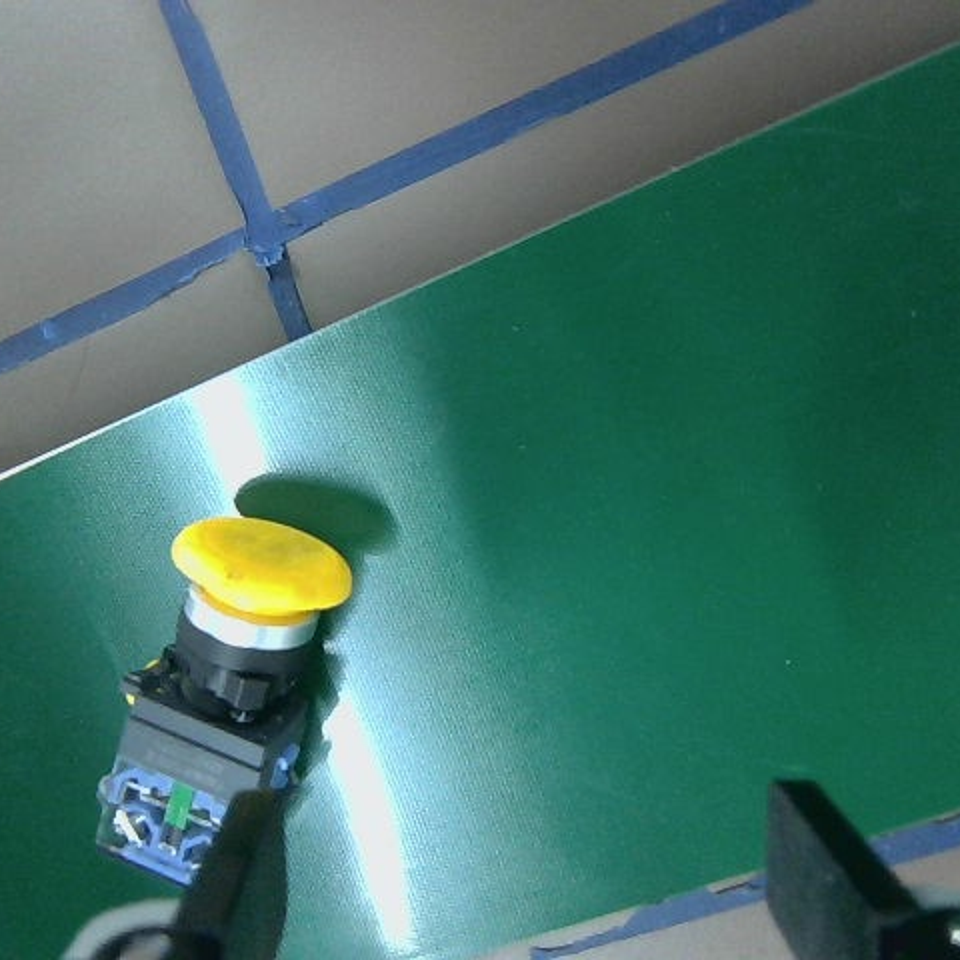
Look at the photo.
> Is the gripper going to be short of the green conveyor belt at (649,461) even after moving 0.06 m in the direction it points?
A: No
B: Yes
A
> Determine whether the gripper is lined up with the green conveyor belt at (649,461) to a tolerance of 0.05 m.
A: Yes
B: No
B
> The gripper must shift which way to line up with the yellow-capped button at (259,571), left or right?
A: left
B: right
A
